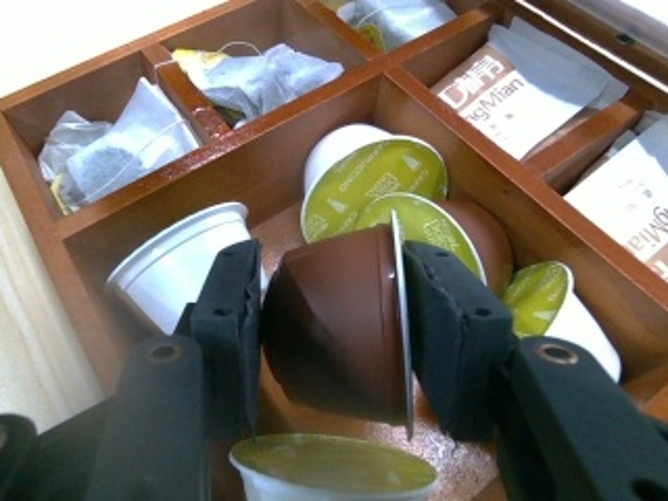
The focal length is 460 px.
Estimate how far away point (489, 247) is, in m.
0.13
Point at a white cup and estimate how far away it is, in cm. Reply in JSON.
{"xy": [178, 259], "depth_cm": 12.9}
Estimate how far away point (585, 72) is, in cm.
15.8
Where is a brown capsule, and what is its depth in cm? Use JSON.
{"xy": [341, 322], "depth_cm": 8.8}
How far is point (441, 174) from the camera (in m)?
0.15
